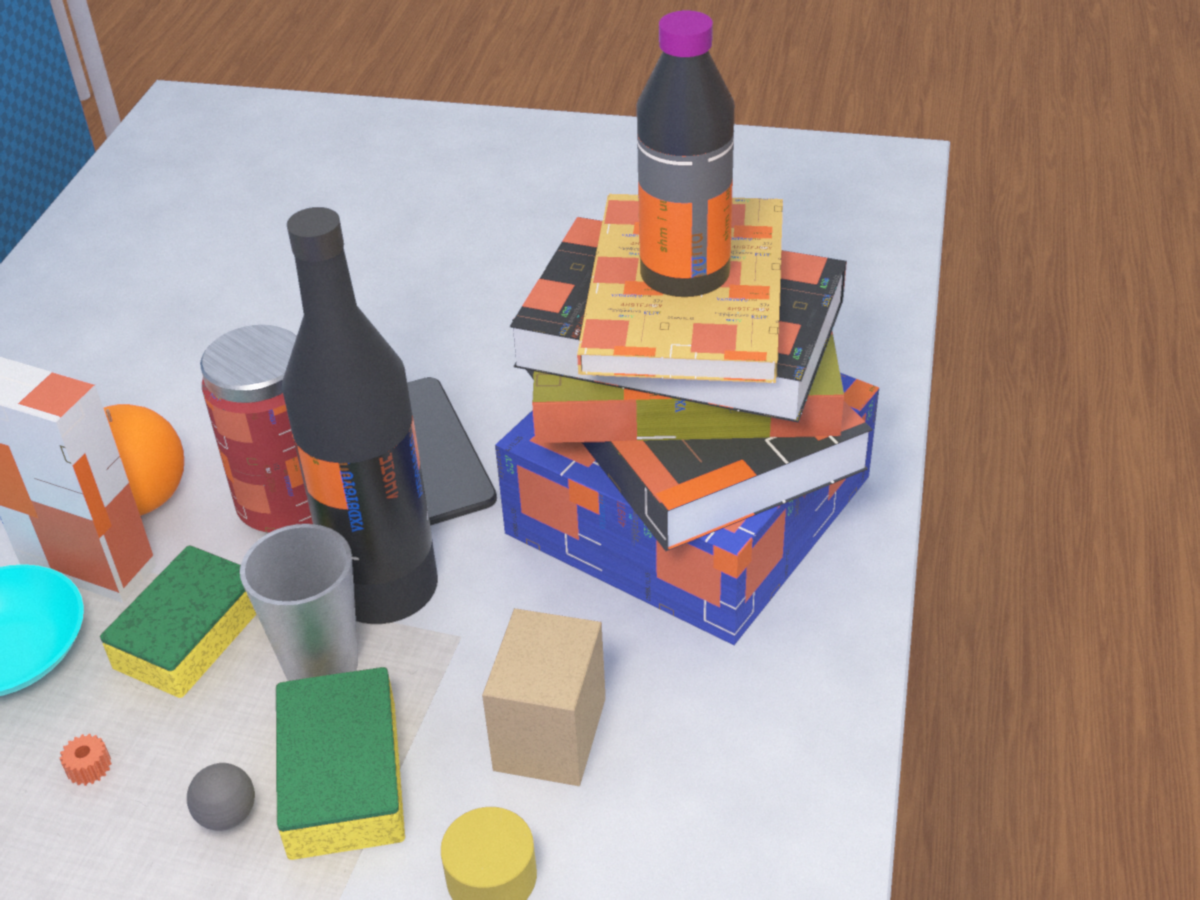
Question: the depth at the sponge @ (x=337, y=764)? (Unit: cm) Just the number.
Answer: 89.7

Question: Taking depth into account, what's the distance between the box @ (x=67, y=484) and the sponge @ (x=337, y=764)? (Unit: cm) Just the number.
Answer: 26.3

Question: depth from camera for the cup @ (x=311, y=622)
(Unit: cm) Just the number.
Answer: 92.4

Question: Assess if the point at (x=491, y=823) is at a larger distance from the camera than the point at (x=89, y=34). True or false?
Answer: False

